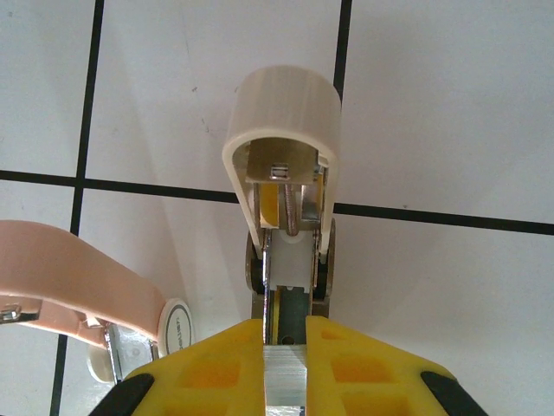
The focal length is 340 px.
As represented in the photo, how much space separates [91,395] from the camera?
0.445ft

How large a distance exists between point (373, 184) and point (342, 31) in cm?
5.9

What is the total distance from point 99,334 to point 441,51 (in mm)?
153

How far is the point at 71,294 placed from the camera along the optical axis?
0.073 metres

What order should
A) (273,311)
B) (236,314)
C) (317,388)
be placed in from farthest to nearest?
(236,314) > (273,311) > (317,388)

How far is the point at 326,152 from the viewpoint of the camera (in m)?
0.060

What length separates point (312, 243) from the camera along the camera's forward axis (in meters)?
0.102

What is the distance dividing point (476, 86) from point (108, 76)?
0.465 feet

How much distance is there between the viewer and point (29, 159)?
5.55 inches

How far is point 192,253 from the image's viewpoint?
13.2cm

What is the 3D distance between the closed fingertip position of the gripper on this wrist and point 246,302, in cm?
3.9

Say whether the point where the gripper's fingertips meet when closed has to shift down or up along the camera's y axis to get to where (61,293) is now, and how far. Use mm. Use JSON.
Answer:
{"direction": "up", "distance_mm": 17}

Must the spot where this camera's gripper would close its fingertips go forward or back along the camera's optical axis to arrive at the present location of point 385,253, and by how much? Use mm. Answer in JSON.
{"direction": "forward", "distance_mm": 32}

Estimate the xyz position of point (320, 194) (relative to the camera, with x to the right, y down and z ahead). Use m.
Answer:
(0.010, -0.004, 0.081)

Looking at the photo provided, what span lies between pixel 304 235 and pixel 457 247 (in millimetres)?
61

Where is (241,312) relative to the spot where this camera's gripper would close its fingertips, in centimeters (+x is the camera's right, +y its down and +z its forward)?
(-1.6, 0.4, 3.7)

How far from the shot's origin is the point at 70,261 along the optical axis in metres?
0.075

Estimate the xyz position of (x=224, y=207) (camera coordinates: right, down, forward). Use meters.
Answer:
(-0.020, -0.002, 0.131)

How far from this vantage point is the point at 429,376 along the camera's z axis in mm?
61

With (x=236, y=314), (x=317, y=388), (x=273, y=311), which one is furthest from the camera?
(x=236, y=314)

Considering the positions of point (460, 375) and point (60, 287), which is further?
point (460, 375)

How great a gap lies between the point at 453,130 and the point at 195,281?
111 millimetres

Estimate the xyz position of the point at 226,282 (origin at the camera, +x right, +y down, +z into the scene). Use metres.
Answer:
(-0.019, 0.027, 0.131)

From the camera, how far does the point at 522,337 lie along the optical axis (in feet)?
0.391

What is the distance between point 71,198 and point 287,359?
0.354 feet

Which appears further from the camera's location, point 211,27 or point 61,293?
point 211,27

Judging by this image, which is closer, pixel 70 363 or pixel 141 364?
pixel 141 364
